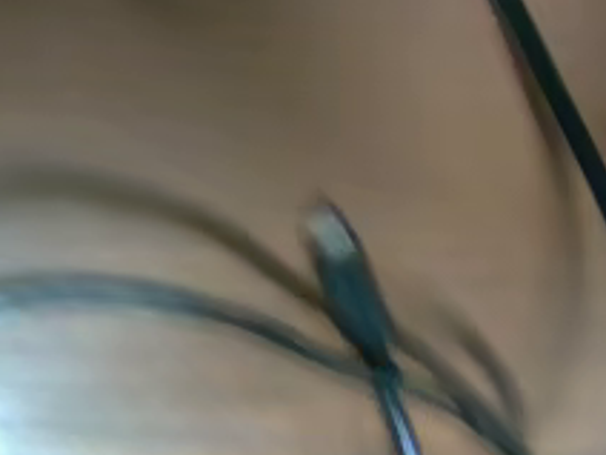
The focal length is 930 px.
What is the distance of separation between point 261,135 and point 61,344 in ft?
0.20

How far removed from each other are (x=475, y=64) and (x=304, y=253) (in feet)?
0.18

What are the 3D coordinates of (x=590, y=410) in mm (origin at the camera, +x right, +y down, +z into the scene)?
(68, 45, 247)

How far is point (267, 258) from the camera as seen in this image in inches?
7.96

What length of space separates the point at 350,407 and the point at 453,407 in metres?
0.03

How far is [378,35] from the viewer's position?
20.7 centimetres

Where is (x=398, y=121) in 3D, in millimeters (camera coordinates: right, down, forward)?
(19, -22, 212)

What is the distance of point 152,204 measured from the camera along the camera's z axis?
189mm

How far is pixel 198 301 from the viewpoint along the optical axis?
19.6 cm

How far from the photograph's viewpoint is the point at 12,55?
173 mm

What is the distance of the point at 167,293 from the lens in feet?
0.63

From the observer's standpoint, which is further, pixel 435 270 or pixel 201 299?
pixel 435 270

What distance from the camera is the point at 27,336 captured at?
181mm

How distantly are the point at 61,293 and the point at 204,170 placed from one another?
0.127ft

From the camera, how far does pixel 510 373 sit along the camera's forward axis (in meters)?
0.23

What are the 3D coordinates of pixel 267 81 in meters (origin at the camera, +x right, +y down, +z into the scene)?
(-0.008, -0.030, 0.197)

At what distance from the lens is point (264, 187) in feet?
0.66

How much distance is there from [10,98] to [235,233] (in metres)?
0.06

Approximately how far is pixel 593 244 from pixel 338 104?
0.07 m

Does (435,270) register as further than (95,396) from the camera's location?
Yes
